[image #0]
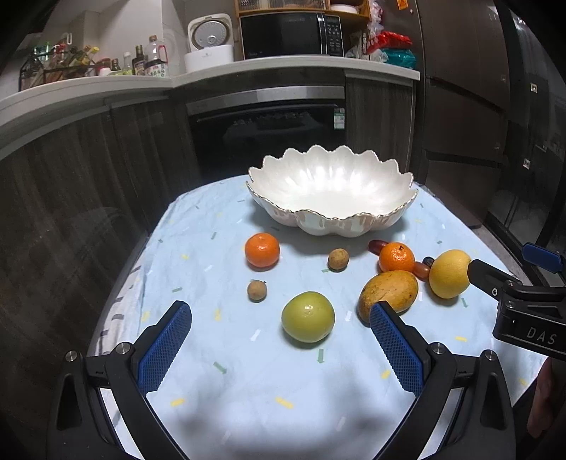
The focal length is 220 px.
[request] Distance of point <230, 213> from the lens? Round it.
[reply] 15 inches
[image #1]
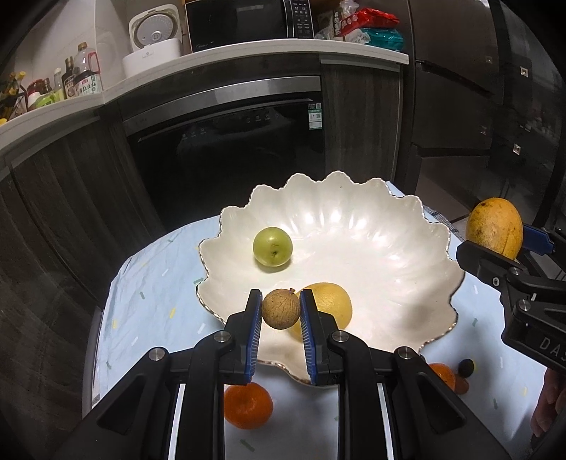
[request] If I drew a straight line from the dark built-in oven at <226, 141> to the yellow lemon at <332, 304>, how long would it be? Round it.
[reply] 22 inches
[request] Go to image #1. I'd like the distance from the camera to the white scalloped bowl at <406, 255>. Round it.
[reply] 10 inches
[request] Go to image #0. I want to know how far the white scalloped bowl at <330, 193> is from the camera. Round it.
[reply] 16 inches
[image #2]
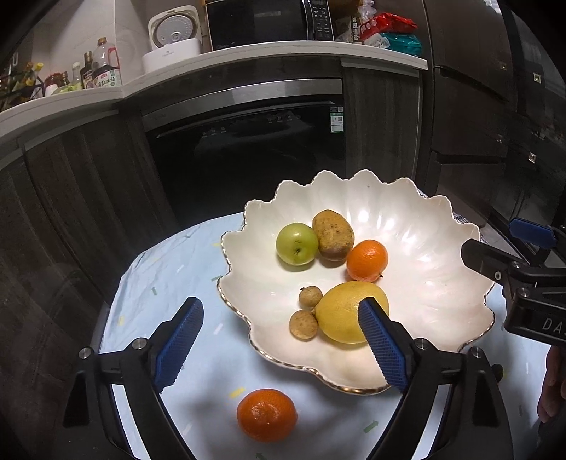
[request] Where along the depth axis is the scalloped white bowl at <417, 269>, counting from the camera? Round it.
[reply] 9 inches
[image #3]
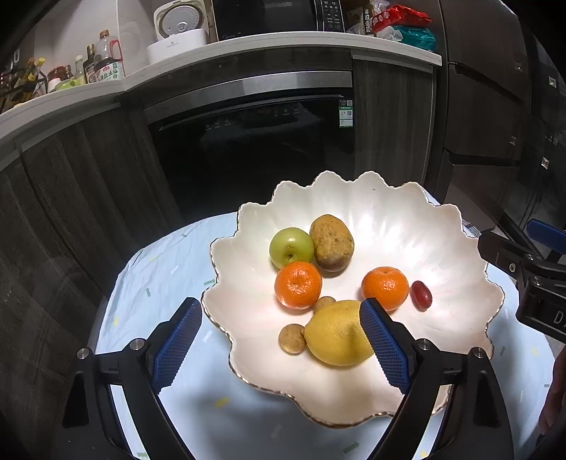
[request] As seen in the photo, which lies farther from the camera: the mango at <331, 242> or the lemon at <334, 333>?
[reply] the mango
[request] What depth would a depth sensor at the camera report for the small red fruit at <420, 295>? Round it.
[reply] 7 inches
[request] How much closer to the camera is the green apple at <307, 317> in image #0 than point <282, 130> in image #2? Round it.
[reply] 16 inches
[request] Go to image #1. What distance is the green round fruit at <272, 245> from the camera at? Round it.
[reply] 10 inches
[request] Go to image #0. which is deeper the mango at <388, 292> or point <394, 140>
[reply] point <394, 140>
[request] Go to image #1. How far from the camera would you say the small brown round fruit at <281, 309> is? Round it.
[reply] 4 inches
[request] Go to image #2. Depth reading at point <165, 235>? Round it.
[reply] 26 inches
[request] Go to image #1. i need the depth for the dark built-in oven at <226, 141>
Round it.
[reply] 23 inches
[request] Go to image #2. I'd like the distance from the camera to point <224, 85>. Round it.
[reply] 18 inches
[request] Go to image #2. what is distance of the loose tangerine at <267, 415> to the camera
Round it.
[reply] 5 inches
